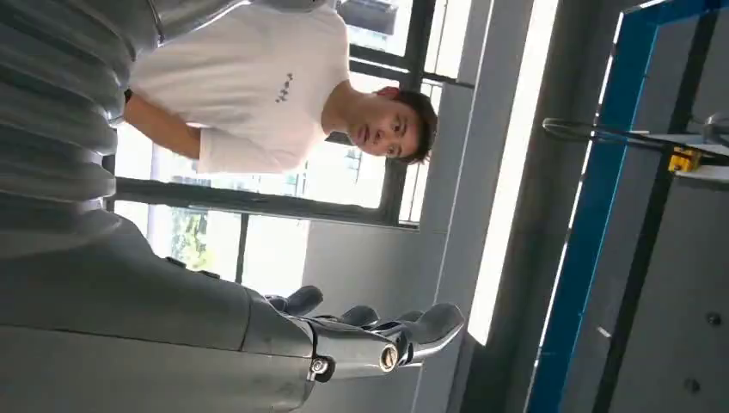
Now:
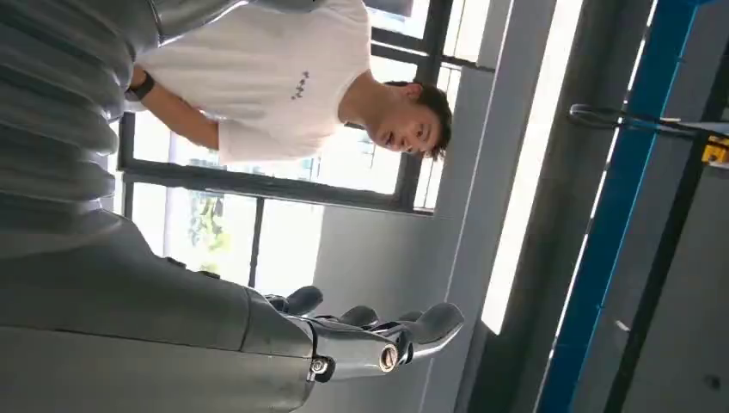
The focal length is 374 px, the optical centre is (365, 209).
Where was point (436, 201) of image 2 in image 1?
[421, 214]
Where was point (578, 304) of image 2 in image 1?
[561, 312]
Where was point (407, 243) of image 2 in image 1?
[392, 256]
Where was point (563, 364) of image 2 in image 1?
[548, 373]
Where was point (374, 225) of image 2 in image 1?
[359, 240]
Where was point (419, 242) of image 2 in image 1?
[404, 255]
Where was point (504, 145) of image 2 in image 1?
[485, 159]
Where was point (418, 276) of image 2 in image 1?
[404, 290]
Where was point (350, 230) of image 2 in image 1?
[335, 244]
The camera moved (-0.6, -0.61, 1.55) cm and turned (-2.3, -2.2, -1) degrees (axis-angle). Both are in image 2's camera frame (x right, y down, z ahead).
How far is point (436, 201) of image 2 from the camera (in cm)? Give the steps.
In image 1: (421, 214)
Lens distortion: small
Without the rotation = (421, 214) rotated by (2.3, 2.2, 1) degrees = (436, 200)
Disparity in y = 200 − 201 = -1 px, too small to triangulate
Estimated depth ≈ 338.8 cm
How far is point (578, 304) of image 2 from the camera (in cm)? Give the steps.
In image 1: (561, 312)
Lens distortion: small
Without the rotation = (561, 312) rotated by (2.3, 2.2, 1) degrees = (576, 302)
Disparity in x = 576 − 578 = -2 px, too small to triangulate
Estimated depth ≈ 156.3 cm
